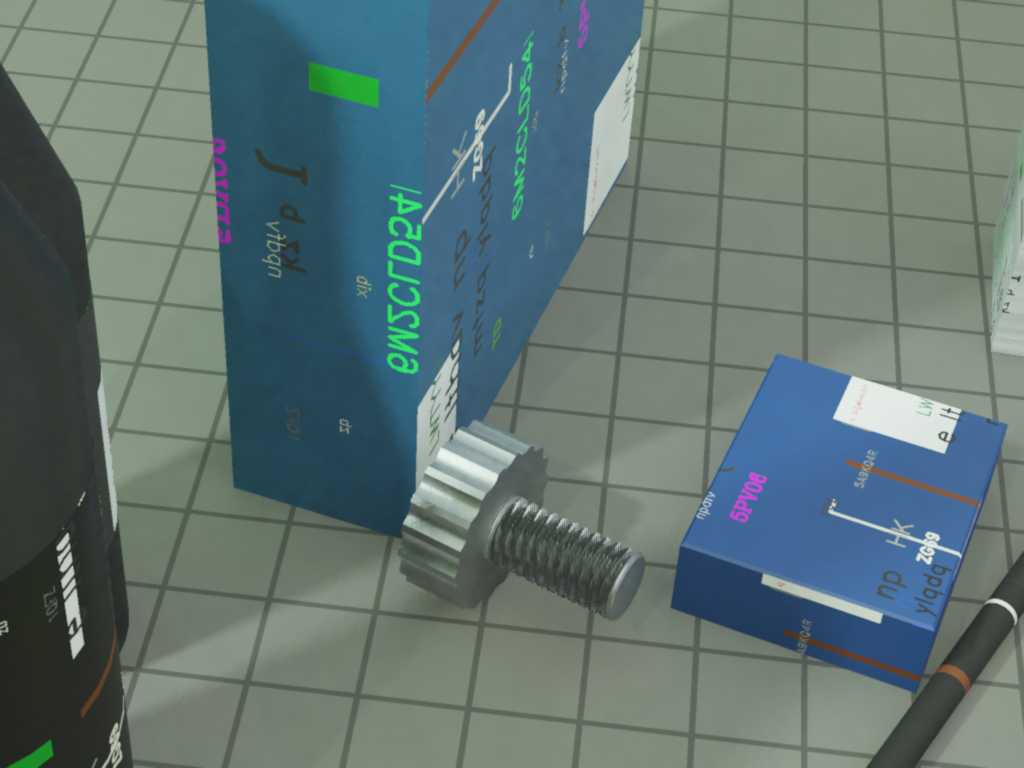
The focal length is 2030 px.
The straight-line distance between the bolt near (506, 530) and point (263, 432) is 7.7 cm.
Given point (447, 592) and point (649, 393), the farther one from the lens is point (649, 393).
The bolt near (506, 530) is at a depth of 53.4 cm.
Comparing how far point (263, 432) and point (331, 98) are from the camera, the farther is point (263, 432).
